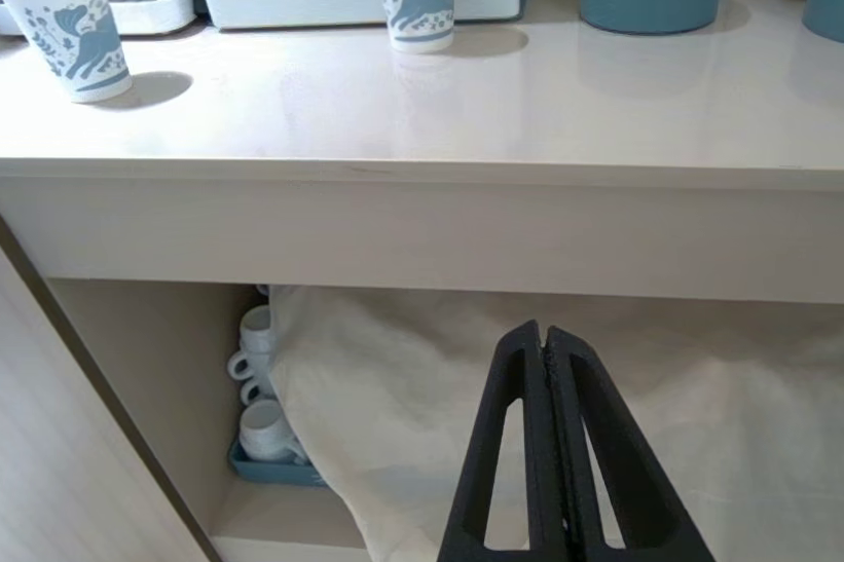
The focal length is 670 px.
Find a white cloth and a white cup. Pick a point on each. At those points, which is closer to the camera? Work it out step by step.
White cloth: at (765, 384), depth: about 66.8 cm
White cup: at (266, 436), depth: about 81.3 cm
Comparison: 66.8 < 81.3
Answer: white cloth
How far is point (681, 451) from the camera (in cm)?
69.5
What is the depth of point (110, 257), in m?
0.505
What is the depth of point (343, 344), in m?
0.758
